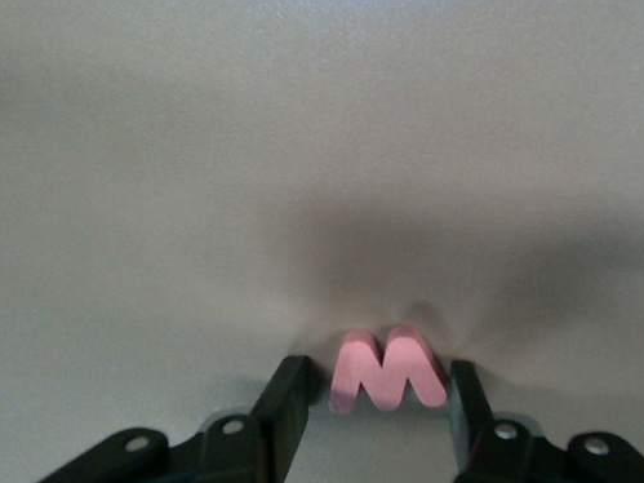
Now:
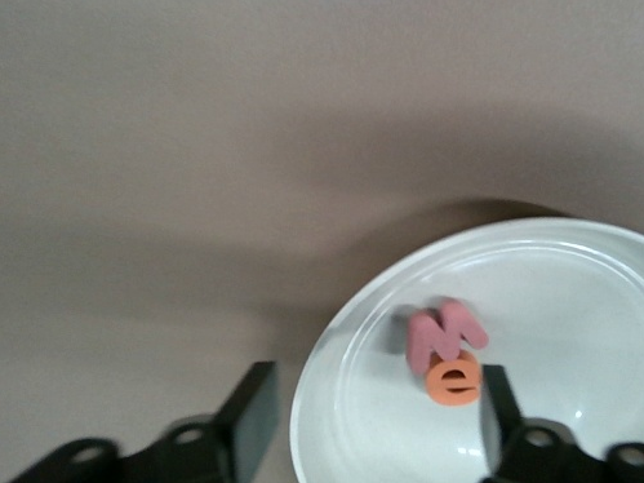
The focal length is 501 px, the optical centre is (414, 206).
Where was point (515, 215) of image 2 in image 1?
out of view
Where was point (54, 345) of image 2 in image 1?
[631, 90]
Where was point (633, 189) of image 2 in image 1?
out of view
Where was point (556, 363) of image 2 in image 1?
out of view
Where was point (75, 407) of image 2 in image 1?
[621, 209]
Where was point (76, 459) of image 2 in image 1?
on the gripper
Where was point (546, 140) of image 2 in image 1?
out of view
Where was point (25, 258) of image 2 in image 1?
out of view
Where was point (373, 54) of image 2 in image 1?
out of view
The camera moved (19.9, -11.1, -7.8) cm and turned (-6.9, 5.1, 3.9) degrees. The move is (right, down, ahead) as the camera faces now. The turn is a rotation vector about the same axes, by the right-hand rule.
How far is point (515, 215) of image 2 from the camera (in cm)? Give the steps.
Same point in image 1: out of view, so can't triangulate
Estimated depth ≈ 20.9 cm
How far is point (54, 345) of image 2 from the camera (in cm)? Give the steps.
Same point in image 1: (631, 90)
Lens distortion: small
Without the rotation = (631, 90) rotated by (6.9, -5.1, -3.9) degrees = (576, 16)
Disparity in x = 576 − 54 = 522 px
Pixels from centre = 576 − 414 = 162 px
Depth = (focal length × move right − pixels from centre × move ahead) ÷ disparity = (501 × 19.9 − 162 × (-7.8)) ÷ 522 = (9969.9 − (-1263.6)) ÷ 522 = 11233.5 ÷ 522 = 21.5 cm
